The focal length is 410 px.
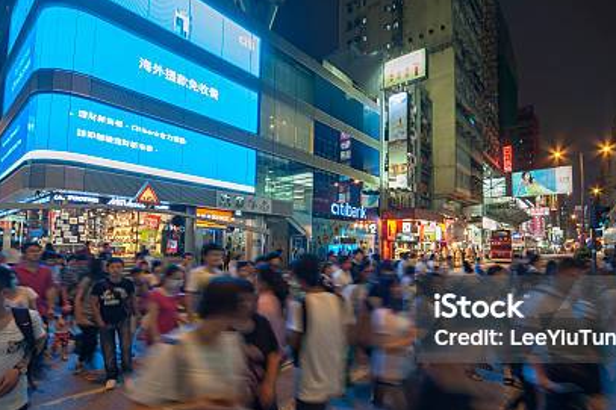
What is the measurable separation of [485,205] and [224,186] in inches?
2394

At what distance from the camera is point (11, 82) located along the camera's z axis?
30193 mm

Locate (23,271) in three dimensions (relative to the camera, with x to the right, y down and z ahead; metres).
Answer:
(-4.93, 1.17, 7.46)

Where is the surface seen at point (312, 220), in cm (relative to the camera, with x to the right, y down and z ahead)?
(51, 139, 3686)

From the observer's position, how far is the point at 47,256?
32.4ft

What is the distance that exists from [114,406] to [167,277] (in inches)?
72.6

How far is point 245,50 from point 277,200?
12.0 metres

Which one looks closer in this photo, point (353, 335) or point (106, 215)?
point (353, 335)

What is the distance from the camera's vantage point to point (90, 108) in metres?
22.6

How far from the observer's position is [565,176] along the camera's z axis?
48323mm

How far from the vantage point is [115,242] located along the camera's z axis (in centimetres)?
2486

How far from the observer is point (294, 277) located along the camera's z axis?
3596 millimetres

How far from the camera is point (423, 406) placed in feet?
6.74

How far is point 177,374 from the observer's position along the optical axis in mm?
2065

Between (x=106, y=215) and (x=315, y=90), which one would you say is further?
(x=315, y=90)

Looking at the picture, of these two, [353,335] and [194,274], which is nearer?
[353,335]

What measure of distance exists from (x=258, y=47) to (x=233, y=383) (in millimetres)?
35065

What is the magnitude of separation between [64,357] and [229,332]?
295 inches

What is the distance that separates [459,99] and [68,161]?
57.9m

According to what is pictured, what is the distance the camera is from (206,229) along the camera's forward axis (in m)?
28.3

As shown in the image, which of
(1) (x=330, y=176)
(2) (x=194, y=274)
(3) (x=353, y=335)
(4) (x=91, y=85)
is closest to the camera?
(3) (x=353, y=335)

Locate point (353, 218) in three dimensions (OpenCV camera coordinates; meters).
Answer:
(4.75, 1.42, 41.76)

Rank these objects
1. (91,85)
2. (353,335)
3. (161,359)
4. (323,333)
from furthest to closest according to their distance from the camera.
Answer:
(91,85) → (353,335) → (323,333) → (161,359)
